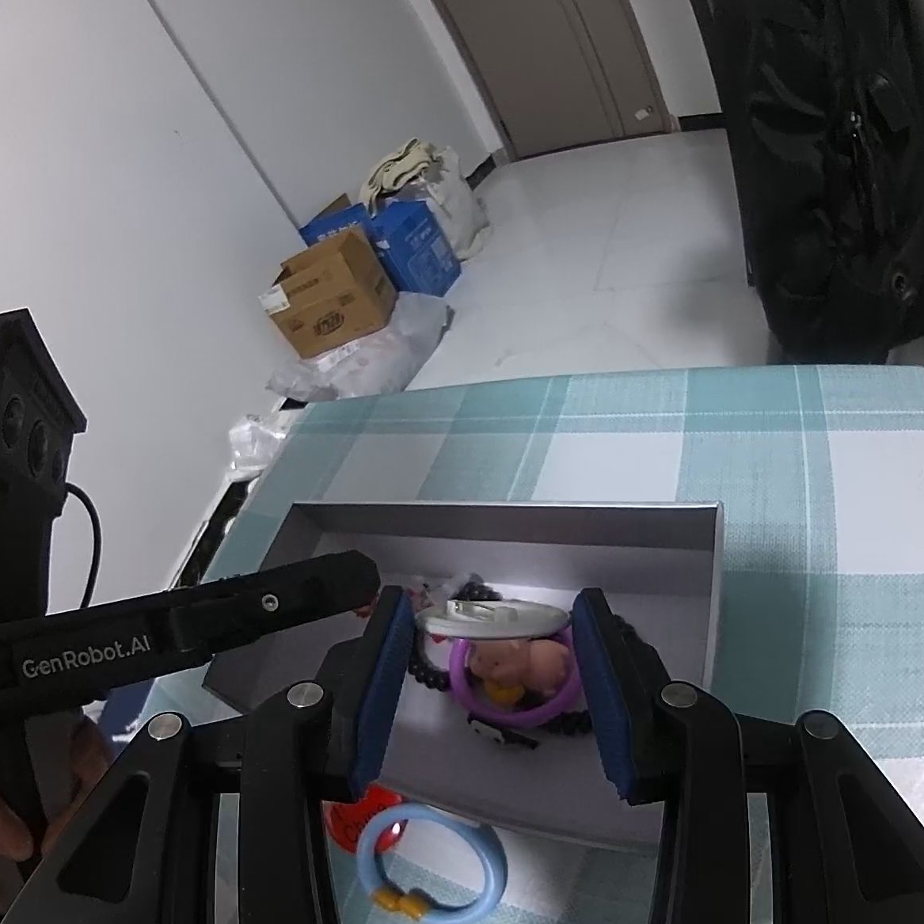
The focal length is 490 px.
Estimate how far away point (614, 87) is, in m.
1.66
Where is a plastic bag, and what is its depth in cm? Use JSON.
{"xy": [374, 365], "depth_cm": 104.5}
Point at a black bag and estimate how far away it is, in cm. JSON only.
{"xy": [832, 147], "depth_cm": 20.4}
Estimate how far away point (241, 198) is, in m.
1.00
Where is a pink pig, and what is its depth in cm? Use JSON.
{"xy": [538, 665], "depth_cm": 16.4}
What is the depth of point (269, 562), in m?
0.20
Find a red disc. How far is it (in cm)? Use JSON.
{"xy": [344, 819], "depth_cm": 15.9}
